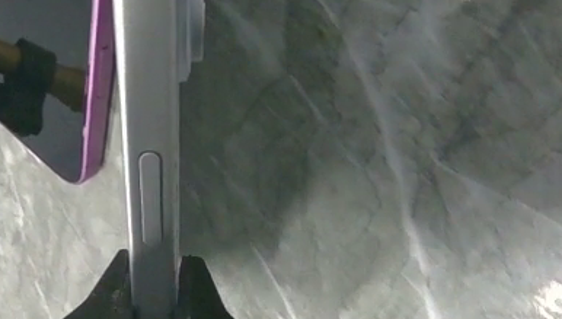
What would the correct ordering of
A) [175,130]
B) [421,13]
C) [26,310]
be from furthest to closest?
[26,310] > [421,13] > [175,130]

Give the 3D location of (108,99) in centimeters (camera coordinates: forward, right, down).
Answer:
(17.6, -4.9, -1.7)

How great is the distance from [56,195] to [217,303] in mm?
139

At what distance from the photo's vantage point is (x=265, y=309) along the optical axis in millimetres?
183

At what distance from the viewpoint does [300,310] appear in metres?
0.174

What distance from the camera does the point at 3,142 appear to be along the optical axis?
0.230 meters

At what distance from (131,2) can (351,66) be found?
0.063 m

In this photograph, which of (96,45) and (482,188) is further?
(96,45)

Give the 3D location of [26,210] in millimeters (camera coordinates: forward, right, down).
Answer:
(246, -104, 21)

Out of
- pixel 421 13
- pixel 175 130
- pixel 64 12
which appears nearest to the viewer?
pixel 175 130

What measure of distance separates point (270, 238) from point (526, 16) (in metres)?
0.085

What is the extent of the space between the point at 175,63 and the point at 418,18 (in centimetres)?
5.4

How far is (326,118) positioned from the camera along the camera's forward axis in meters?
0.138

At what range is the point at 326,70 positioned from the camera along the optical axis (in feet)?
0.434

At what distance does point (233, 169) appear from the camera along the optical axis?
162 millimetres

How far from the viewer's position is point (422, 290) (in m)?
0.146

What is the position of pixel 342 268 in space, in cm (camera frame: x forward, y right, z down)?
(15.7, 1.5, 2.7)

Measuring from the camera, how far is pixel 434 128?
0.125 m

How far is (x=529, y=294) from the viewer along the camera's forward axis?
0.429 feet

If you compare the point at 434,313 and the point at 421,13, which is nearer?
the point at 421,13

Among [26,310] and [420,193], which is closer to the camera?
[420,193]

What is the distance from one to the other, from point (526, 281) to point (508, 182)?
2.2 cm
